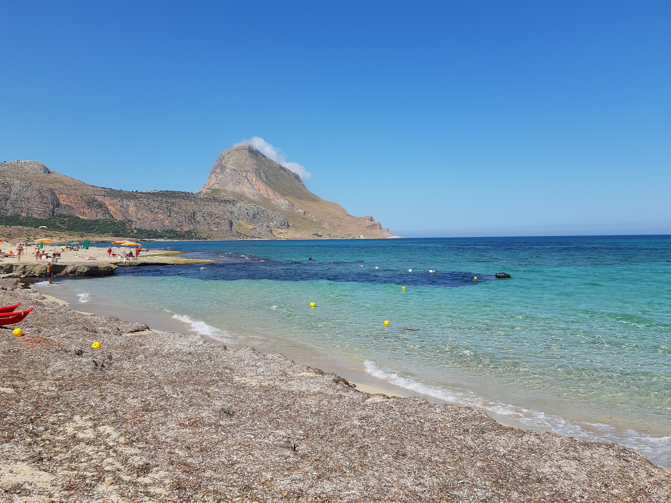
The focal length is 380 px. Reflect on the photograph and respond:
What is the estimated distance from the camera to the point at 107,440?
5.88m

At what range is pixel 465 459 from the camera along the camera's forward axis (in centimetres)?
603

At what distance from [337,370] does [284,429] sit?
4871 millimetres

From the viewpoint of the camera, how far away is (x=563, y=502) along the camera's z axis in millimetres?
5113

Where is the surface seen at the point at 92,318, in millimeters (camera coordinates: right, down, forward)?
(-10521, 2891, 16250)

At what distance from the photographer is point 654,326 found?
17.0 metres

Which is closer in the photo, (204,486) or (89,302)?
(204,486)

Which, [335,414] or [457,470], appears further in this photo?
[335,414]

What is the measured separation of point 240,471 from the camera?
5273 mm

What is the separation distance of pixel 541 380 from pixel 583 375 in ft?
4.73

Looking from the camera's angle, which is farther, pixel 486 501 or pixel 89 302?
pixel 89 302

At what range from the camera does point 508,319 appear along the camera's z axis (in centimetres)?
1881

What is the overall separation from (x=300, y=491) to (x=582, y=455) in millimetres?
4772

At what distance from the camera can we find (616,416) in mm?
8500

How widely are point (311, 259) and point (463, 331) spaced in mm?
50883

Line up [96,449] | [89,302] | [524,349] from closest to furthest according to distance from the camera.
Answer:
[96,449] → [524,349] → [89,302]

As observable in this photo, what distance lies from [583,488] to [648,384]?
7.02 meters

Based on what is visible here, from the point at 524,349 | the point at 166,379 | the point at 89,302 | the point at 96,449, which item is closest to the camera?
the point at 96,449

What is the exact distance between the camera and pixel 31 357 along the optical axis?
31.1 ft

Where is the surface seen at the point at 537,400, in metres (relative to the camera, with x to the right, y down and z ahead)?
(5.02, 3.71, 9.32)

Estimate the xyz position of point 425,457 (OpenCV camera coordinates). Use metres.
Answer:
(1.43, 3.30, 6.02)

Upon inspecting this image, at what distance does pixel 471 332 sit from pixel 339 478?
484 inches

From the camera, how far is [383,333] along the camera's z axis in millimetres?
16250
